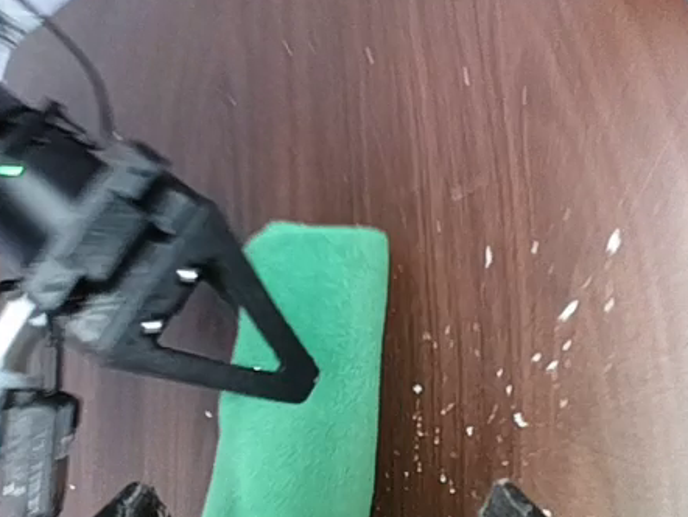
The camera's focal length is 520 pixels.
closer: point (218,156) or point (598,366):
point (598,366)
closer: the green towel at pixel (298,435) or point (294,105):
the green towel at pixel (298,435)
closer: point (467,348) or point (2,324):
point (2,324)
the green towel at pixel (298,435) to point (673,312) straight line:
15 cm
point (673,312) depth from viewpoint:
17 cm
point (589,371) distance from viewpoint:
19 cm
